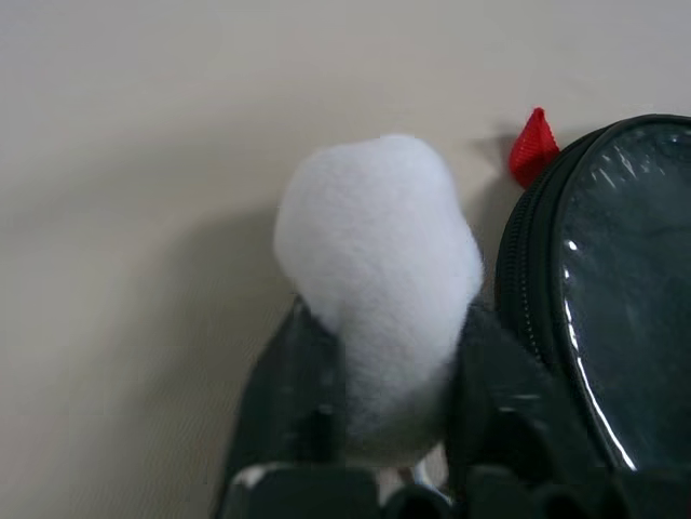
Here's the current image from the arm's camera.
Q: which one is more distant point (557, 285) or point (493, 357)
A: It's point (557, 285).
Q: From where this photo was taken, how far away is point (137, 251)?
A: Approximately 4.6in.
Q: Could you check which is nearer to the camera, point (468, 390) or point (603, 274)?
A: Point (468, 390) is nearer.
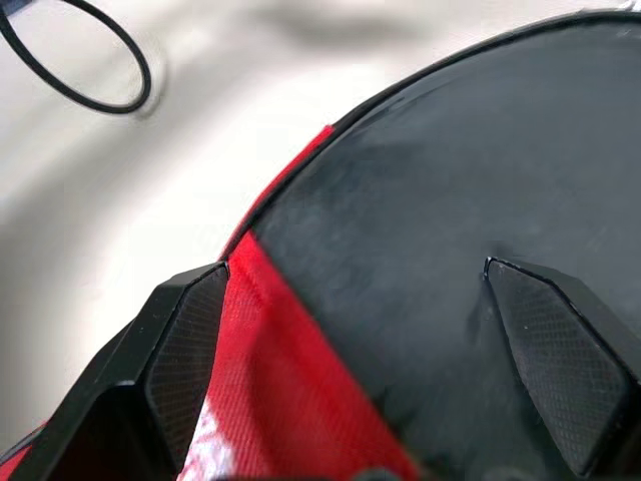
Q: which one is more distant point (220, 274) or point (451, 150)
A: It's point (451, 150).
Q: From where this photo was taken, how far away is point (185, 129)?
A: Approximately 8.5in.
Q: Could you check which is nearer to the camera, point (360, 388) or point (182, 454)?
A: Point (182, 454) is nearer.
